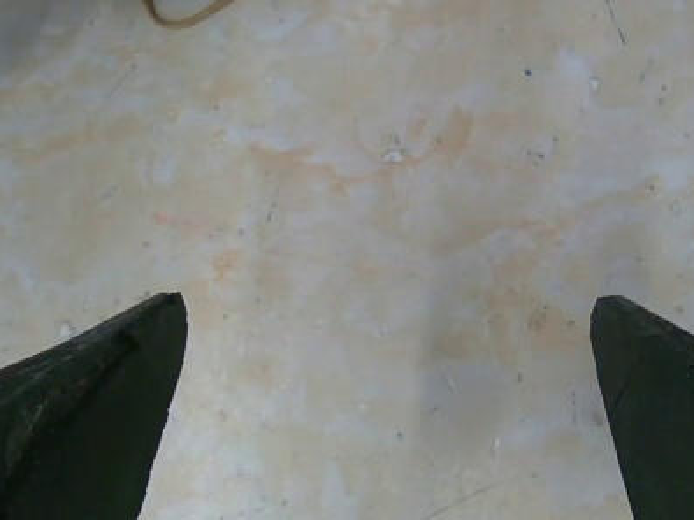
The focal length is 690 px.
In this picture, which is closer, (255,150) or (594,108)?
(594,108)

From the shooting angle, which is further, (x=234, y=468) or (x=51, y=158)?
(x=51, y=158)

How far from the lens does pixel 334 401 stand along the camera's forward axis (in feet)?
0.903

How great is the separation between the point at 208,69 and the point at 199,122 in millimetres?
25

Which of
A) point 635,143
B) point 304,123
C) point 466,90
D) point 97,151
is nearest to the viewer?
point 635,143

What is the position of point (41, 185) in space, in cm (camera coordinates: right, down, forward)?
(-14.8, -3.7, 34.4)

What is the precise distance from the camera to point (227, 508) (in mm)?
286

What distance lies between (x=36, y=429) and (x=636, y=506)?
100 mm

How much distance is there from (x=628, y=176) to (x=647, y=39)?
55 millimetres

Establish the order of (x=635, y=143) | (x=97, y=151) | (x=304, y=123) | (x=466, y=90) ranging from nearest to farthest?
(x=635, y=143)
(x=466, y=90)
(x=304, y=123)
(x=97, y=151)

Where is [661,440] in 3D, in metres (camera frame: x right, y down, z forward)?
(0.052, 0.030, 0.111)

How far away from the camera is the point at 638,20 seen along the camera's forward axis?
25.1cm

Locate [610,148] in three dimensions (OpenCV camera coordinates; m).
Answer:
(0.099, -0.042, 0.249)

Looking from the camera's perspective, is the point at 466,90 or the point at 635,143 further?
the point at 466,90

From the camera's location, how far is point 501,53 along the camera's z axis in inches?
10.61

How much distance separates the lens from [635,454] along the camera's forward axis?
0.124 meters

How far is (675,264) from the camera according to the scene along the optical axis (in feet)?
0.774

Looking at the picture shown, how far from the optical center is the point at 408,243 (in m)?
0.273

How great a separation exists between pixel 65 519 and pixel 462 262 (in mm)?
186

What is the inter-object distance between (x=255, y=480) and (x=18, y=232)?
17.0cm

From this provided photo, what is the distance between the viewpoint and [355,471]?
269 mm

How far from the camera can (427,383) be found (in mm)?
263

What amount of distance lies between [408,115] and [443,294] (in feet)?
0.247
